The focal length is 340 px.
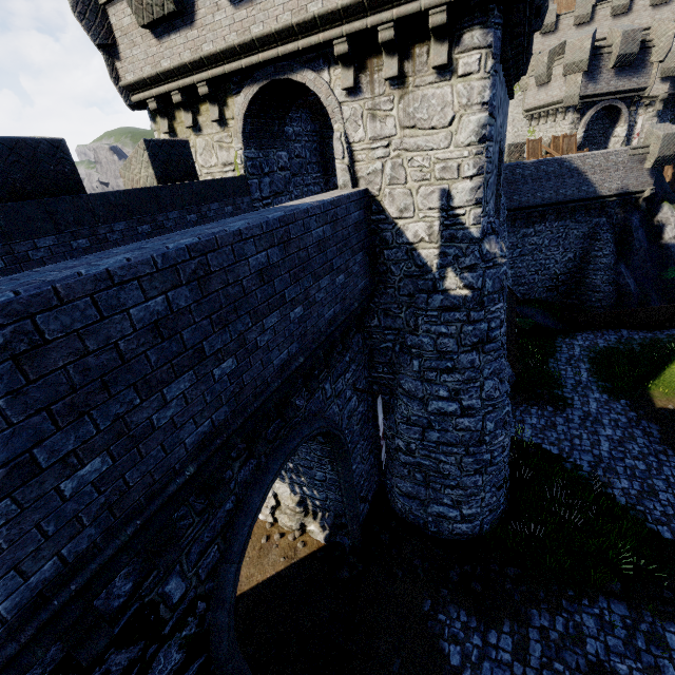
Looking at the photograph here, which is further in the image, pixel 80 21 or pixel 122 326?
pixel 80 21

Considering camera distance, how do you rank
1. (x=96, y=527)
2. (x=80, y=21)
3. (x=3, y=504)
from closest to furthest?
(x=3, y=504) → (x=96, y=527) → (x=80, y=21)

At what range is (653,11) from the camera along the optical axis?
31.9 metres

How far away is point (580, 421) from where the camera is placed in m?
15.2

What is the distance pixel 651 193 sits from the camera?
844 inches

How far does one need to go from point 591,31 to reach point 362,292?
26468 mm

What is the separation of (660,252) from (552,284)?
6979mm

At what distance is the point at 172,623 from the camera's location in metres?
4.81

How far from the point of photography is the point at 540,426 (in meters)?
15.3

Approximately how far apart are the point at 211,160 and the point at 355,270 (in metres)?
5.88

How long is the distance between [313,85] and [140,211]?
492 centimetres

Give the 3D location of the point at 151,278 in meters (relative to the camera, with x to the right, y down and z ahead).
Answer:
(-1.94, -0.61, 3.52)

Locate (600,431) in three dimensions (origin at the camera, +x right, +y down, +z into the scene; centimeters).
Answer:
(1132, 406, 1452)

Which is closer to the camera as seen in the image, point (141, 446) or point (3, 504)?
point (3, 504)

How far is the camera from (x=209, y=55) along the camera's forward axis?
8.21 meters

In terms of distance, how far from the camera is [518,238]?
22.7 m

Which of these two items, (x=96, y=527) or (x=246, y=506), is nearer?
(x=96, y=527)

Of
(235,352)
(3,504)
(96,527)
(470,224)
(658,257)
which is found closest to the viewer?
(3,504)

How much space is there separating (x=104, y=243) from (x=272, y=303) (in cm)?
379

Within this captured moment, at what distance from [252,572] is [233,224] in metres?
11.8

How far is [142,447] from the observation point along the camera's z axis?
142 inches

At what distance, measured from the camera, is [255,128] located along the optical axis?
9633 millimetres

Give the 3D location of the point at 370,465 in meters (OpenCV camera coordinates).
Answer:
(1.22, 4.72, 12.43)
